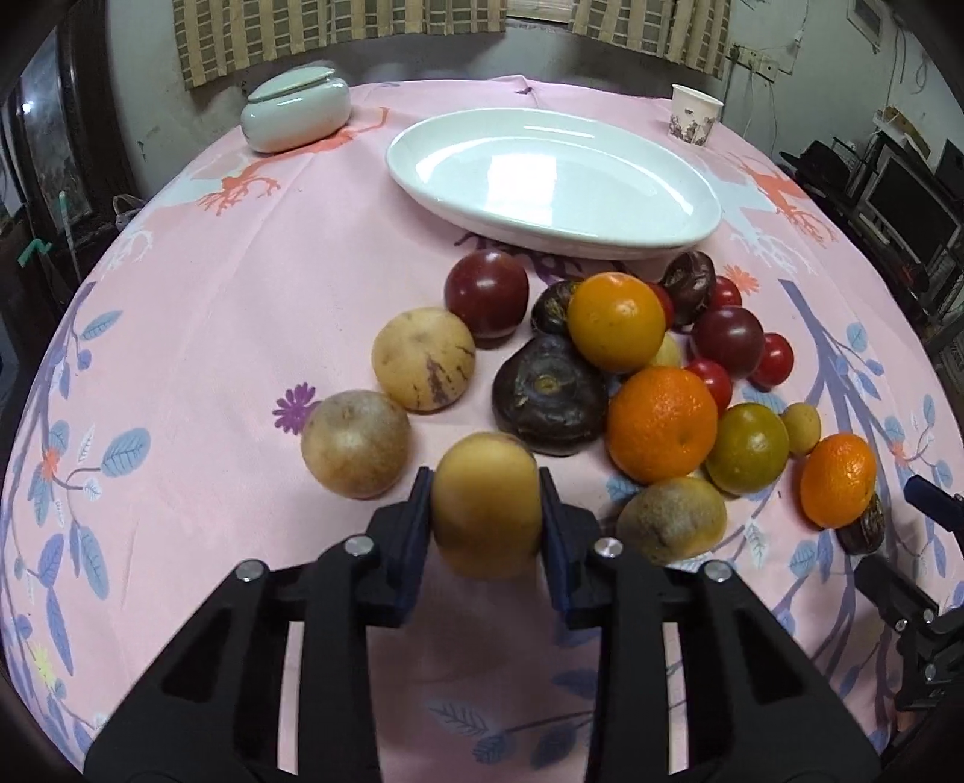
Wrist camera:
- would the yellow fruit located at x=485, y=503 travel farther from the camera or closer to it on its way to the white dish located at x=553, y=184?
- farther
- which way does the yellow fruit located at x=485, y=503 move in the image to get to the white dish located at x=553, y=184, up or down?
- up
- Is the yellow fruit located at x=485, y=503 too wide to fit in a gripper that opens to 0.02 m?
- yes
